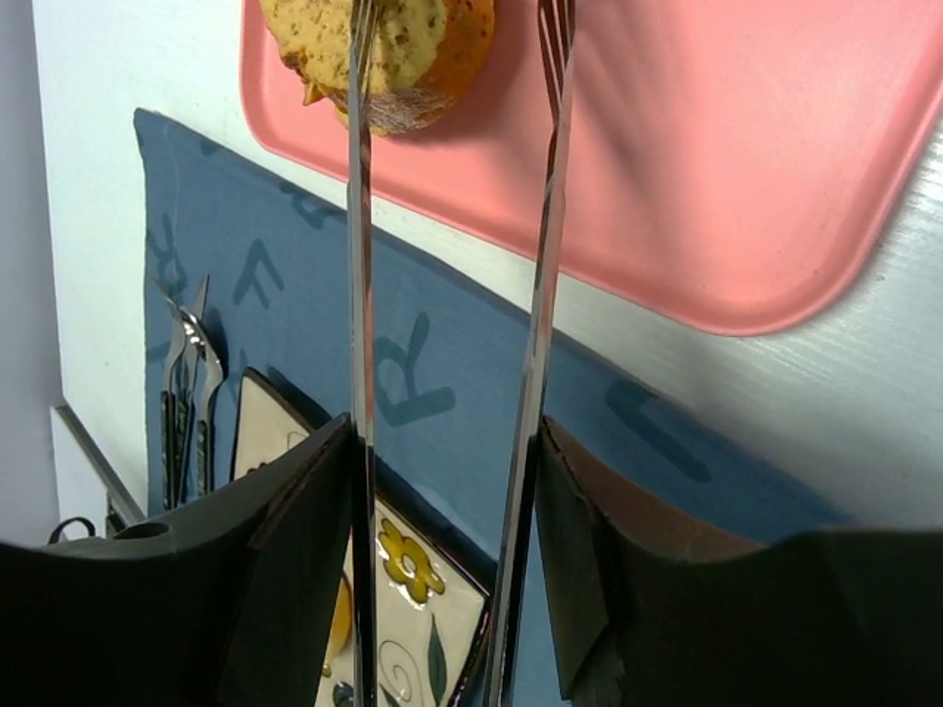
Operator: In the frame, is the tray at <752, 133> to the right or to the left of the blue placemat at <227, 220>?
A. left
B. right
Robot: B
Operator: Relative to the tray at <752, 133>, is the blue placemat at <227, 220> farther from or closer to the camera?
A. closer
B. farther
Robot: B
